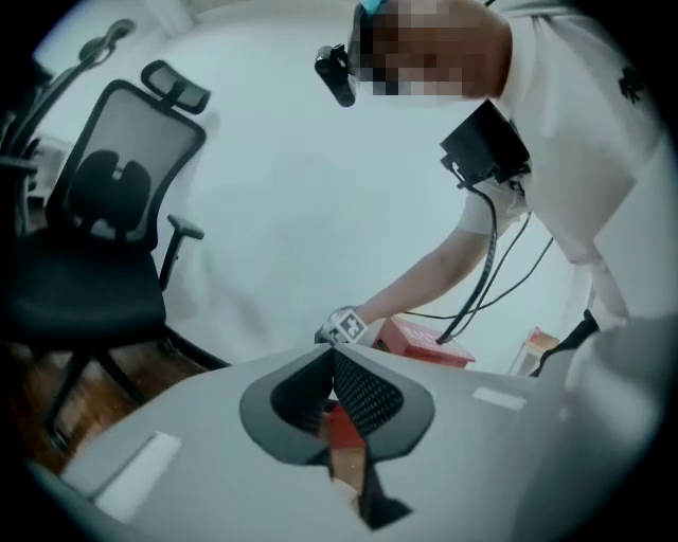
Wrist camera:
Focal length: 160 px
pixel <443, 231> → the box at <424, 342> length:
41.6 centimeters
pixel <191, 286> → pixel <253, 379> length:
69.0 centimeters
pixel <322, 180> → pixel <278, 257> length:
30.8 centimeters
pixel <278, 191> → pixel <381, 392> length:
59.6 centimeters
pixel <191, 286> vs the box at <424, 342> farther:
pixel <191, 286>
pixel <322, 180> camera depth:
51.2 centimeters
